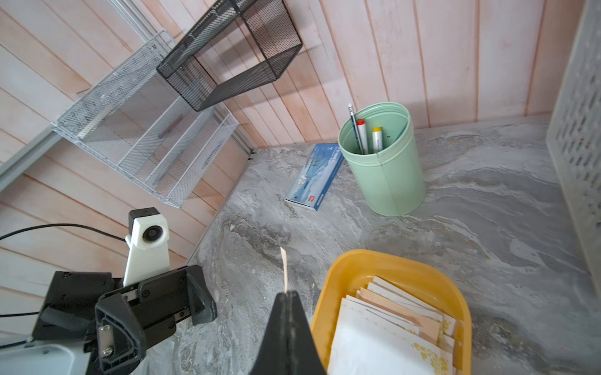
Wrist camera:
1. The blue-covered booklet at pixel (305, 194) needs to end up where the mint-green round plastic cup at pixel (387, 172) is; how far left/right, up/down and forward/back should it go by the camera's axes?
A. right 104 millimeters, then down 40 millimeters, then back 220 millimeters
B. right 104 millimeters, then up 40 millimeters, then back 220 millimeters
C. left 104 millimeters, then down 40 millimeters, then back 220 millimeters
D. left 104 millimeters, then up 40 millimeters, then back 220 millimeters
B. right 104 millimeters, then up 40 millimeters, then back 220 millimeters
2. The white perforated plastic file organizer at pixel (132, 122): which way does the shallow rounded plastic storage box at pixel (355, 267) have to move to get there, right or left?
A. right
B. left
B. left
3. To bring the white perforated plastic file organizer at pixel (132, 122) over to the blue-covered booklet at pixel (305, 194), does the robot need to move it down or up in the image?
A. up
B. down
B. down
4. Say whether the shallow rounded plastic storage box at pixel (355, 267) appears up or down from the white perforated plastic file organizer at pixel (132, 122) in the image.
A. up
B. down
B. down
5. hey, quick one: if someone slid the blue-covered booklet at pixel (305, 194) over to the shallow rounded plastic storage box at pixel (355, 267), would it be getting closer to the camera or farther from it?
A. closer
B. farther
A. closer
